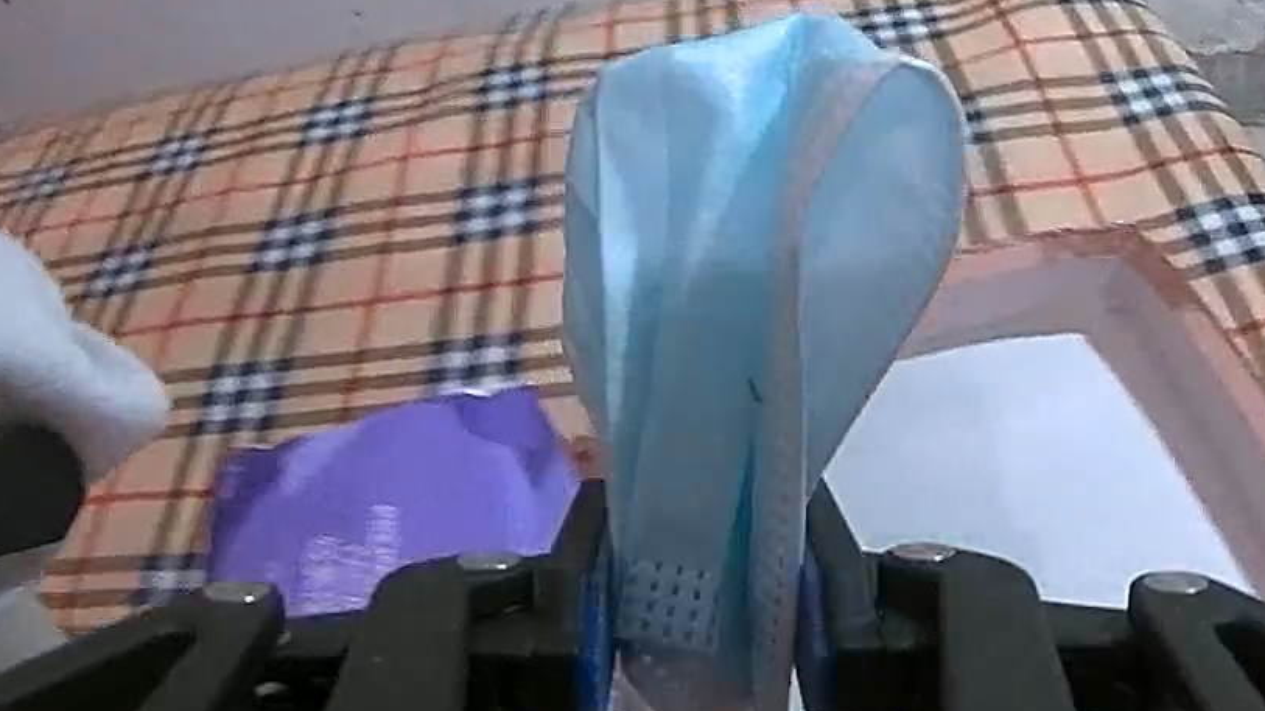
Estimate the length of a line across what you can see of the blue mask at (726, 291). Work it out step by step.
Real span ~ 6.7 cm
Edges: (617, 607), (822, 16)
Span in the image = sqrt((822 - 617)**2 + (607 - 16)**2) = 626 px
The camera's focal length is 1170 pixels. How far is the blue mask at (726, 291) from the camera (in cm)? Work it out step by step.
Distance from the camera = focal length * real span / span in the image = 1170 * 6.7 / 626 = 12.5 cm
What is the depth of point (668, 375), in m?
0.116
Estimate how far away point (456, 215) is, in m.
0.505
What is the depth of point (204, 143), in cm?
59.6
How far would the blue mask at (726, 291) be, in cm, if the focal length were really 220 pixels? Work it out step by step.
Distance from the camera = focal length * real span / span in the image = 220 * 6.7 / 626 = 2.4 cm
